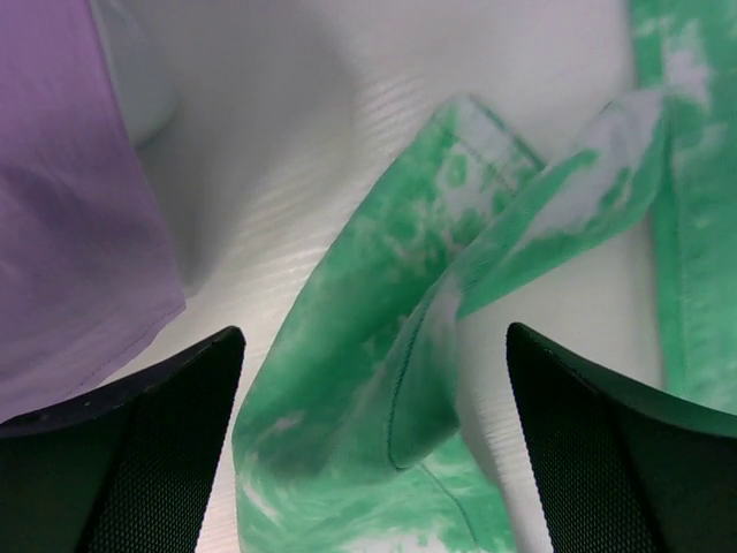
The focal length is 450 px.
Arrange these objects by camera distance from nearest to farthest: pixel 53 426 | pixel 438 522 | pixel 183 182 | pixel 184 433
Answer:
1. pixel 53 426
2. pixel 184 433
3. pixel 183 182
4. pixel 438 522

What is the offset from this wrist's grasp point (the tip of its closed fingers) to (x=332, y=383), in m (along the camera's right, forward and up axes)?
(-0.017, 0.050, -0.027)

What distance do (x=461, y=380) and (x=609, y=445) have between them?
0.128m

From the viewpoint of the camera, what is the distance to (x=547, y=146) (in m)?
0.174

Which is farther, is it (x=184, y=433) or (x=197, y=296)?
(x=197, y=296)

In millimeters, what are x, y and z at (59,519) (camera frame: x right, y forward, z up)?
(-46, 65, -35)

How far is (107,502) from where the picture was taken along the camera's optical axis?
7.5 cm

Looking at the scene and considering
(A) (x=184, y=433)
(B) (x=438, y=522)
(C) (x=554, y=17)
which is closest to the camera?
(A) (x=184, y=433)

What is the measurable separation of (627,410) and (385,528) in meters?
0.193

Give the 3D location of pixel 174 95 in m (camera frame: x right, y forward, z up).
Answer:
(-0.084, 0.187, 0.077)

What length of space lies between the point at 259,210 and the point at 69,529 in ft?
0.481

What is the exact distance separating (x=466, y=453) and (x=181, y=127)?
19.7 centimetres

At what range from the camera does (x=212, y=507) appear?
0.257m

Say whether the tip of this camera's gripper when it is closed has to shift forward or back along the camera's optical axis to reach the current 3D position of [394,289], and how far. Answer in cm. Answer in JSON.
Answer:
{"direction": "forward", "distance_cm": 4.5}

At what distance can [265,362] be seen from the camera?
0.672 ft

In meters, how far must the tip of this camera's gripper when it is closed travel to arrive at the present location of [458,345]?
0.068

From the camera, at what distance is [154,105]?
0.189m

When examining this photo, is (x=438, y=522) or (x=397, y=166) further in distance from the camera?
(x=438, y=522)

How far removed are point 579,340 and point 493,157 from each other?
8.8 centimetres

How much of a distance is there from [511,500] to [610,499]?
0.162 metres

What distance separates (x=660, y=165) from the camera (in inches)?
6.53

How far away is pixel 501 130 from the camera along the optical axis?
174 mm

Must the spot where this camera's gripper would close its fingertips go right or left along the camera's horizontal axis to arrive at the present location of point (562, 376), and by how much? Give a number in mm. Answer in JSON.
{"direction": "right", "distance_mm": 45}

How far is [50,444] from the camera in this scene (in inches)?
2.43

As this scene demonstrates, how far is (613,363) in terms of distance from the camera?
0.197m

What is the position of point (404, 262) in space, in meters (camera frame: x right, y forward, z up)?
(0.013, 0.192, 0.007)

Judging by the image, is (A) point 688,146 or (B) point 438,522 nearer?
(A) point 688,146
